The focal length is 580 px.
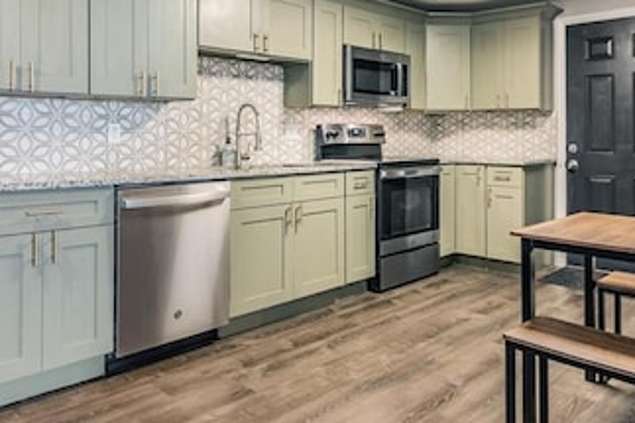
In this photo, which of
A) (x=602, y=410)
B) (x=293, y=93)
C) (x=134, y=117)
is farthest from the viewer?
(x=293, y=93)

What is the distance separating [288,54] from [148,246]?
171 centimetres

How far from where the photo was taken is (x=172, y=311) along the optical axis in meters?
3.07

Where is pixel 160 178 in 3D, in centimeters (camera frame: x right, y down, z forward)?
(-81, -18, 301)

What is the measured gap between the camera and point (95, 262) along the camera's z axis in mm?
2811

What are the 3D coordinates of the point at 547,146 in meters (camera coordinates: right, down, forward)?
(2.04, -0.58, 4.98)

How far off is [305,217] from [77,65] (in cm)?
161

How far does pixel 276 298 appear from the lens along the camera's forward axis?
11.8 ft

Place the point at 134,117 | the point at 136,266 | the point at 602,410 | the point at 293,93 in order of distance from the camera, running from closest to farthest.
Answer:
the point at 602,410, the point at 136,266, the point at 134,117, the point at 293,93

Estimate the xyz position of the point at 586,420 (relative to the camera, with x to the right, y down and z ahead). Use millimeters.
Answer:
(1097, 836, 2390)

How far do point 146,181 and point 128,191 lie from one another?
0.10 metres

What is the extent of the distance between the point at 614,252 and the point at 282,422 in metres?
1.43

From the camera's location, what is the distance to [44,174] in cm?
312

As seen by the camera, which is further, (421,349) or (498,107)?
(498,107)

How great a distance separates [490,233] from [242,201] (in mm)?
2386

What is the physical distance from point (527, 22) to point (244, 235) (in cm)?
309

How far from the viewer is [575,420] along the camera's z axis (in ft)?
7.86

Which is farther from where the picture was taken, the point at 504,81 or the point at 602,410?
the point at 504,81

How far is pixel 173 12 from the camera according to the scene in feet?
10.7

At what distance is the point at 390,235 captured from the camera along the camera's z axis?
4.34 metres

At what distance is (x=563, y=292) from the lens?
13.8ft

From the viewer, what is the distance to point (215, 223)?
3178 millimetres
